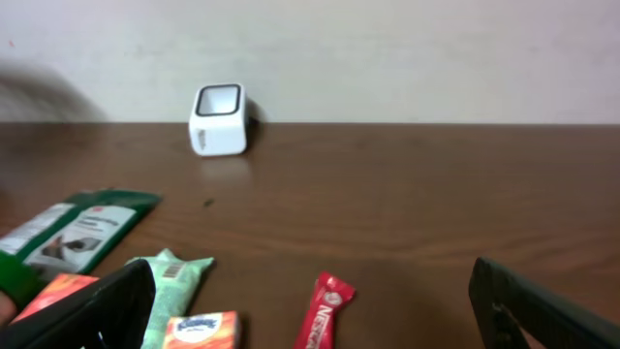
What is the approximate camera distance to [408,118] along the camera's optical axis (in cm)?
59.2

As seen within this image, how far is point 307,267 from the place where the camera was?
315 millimetres

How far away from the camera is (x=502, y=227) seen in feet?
1.143

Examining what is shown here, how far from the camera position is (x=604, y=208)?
366 mm

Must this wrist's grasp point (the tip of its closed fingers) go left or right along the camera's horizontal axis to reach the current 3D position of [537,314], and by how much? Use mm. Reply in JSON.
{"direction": "right", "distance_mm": 51}

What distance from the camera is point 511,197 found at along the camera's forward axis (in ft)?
1.291

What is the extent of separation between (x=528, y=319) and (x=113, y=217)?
0.413 metres

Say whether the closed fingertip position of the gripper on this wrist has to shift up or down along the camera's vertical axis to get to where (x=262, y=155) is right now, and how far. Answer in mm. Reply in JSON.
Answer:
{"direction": "up", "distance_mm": 64}

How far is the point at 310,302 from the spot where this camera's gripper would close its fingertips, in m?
0.181

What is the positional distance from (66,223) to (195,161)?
195mm

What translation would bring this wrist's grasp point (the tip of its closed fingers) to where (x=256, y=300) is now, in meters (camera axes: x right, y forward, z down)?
(-0.046, 0.189, 0.080)

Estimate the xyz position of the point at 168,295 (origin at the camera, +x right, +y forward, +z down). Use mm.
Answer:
(-118, 266, 104)

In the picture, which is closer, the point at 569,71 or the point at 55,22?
the point at 569,71

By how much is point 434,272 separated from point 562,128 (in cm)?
45.1

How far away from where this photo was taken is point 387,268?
1.012ft

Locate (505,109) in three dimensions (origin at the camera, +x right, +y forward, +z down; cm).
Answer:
(35.4, 55.8, -11.4)

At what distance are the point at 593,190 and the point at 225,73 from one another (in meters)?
0.593

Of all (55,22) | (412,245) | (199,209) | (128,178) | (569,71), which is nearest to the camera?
(412,245)

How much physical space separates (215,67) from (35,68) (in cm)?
38.9

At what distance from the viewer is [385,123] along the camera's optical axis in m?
0.601

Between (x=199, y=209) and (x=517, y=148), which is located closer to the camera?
(x=199, y=209)

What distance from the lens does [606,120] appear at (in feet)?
1.792

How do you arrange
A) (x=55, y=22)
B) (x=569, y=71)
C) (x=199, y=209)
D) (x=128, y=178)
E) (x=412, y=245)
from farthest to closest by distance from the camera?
(x=55, y=22)
(x=569, y=71)
(x=128, y=178)
(x=199, y=209)
(x=412, y=245)

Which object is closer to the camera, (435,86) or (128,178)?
(128,178)

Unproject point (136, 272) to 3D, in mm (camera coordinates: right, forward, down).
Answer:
(-47, 87, 28)

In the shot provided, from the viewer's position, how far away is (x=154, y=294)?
98mm

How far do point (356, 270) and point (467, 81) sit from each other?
41.5 cm
